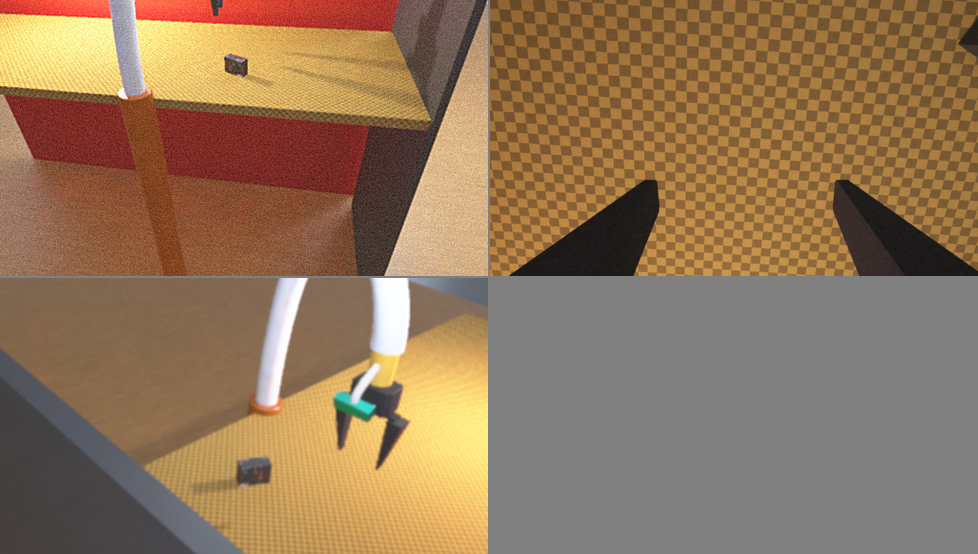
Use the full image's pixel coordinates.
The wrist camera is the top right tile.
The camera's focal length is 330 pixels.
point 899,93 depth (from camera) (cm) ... 25.3
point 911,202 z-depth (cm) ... 28.1
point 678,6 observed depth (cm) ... 24.1
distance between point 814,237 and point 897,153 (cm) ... 10.2
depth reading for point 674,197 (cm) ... 29.0
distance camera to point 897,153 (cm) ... 26.8
